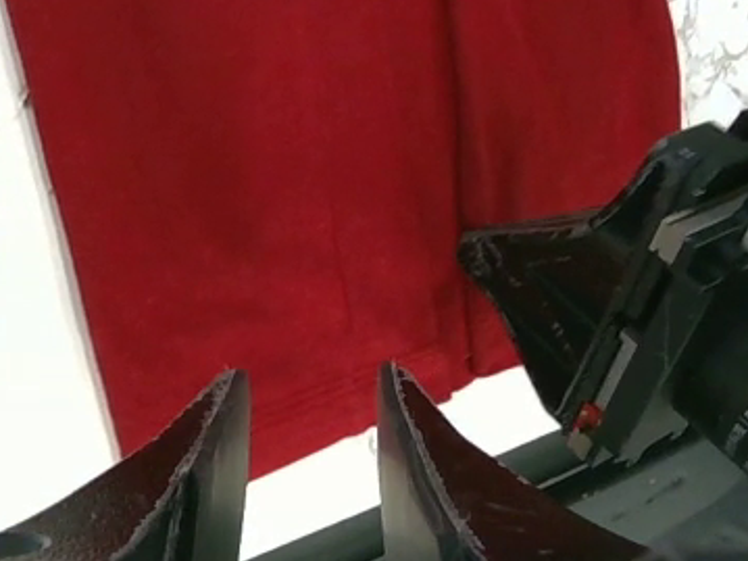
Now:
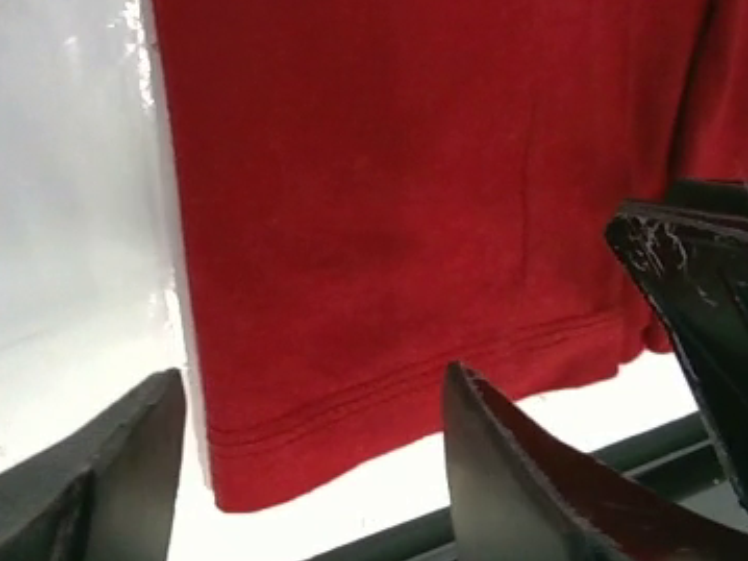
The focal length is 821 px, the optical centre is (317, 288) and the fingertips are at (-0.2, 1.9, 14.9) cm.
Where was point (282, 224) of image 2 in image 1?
[156, 302]
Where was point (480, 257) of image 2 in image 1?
[314, 315]
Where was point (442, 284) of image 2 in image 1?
[288, 338]
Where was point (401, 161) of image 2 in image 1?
[238, 250]
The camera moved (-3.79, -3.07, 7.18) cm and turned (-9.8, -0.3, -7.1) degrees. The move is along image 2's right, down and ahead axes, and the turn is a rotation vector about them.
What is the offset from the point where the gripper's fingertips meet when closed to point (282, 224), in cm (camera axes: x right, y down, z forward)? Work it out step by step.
Match in image 1: (156, 302)
Lens distortion: small
Without the rotation = (156, 302) rotated by (9.8, 0.3, 7.1) degrees = (167, 141)
Disparity in x = 167 - 282 = -115 px
Pixels from centre = 167 - 317 = -150 px
Depth = (focal length · move right - pixels from centre · move ahead) / disparity = (821 · (-3.79) - (-150) · 7.18) / (-115) = (-3111.59 - (-1077)) / (-115) = -2034.59 / (-115) = 17.7 cm
Right of the camera = (x - centre x) · depth / focal length = (282 - 317) · 17.7 / 821 = -0.8 cm
Down from the camera = (y - centre y) · depth / focal length = (224 - 288) · 17.7 / 821 = -1.4 cm
Offset = (right, down, depth) - fingertips = (-0.8, -1.4, 17.7) - (-0.2, 1.9, 14.9) = (-0.6, -3.3, 2.8) cm
Would closing now pinch that exact spot? no
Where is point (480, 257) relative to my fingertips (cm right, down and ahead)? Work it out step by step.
Match in image 1: (314, 315)
Lens distortion: small
Without the rotation = (314, 315) rotated by (9.8, 0.3, 7.1) degrees = (324, 174)
Disparity in x = 324 - 480 = -156 px
Pixels from centre = 324 - 317 = 7 px
Depth = (focal length · move right - pixels from centre · move ahead) / disparity = (821 · (-3.79) - 7 · 7.18) / (-156) = (-3111.59 - 50.26) / (-156) = -3161.85 / (-156) = 20.3 cm
Right of the camera = (x - centre x) · depth / focal length = (480 - 317) · 20.3 / 821 = 4.0 cm
Down from the camera = (y - centre y) · depth / focal length = (257 - 288) · 20.3 / 821 = -0.8 cm
Offset = (right, down, depth) - fingertips = (4.0, -0.8, 20.3) - (-0.2, 1.9, 14.9) = (4.2, -2.7, 5.4) cm
Would closing now pinch that exact spot? no
